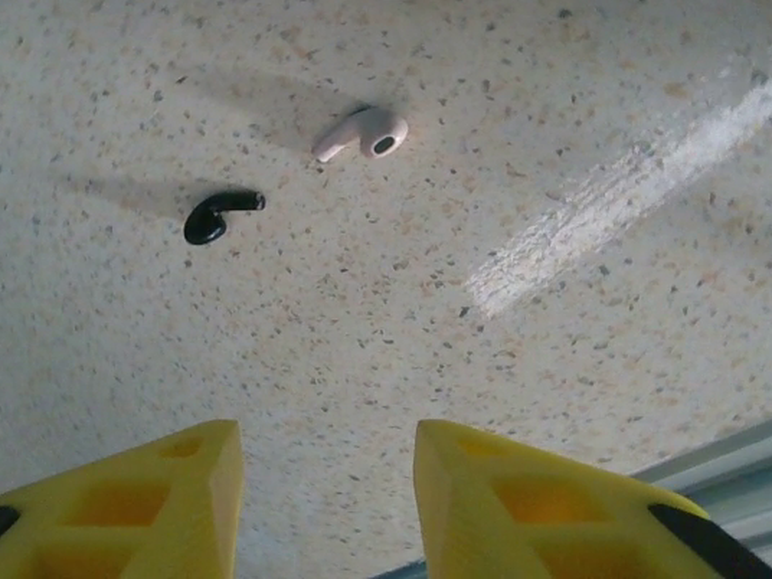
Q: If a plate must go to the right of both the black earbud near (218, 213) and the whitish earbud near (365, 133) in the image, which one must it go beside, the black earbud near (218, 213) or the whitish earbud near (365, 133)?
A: The whitish earbud.
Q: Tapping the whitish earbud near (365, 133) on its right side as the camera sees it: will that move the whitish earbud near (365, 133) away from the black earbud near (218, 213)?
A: No.
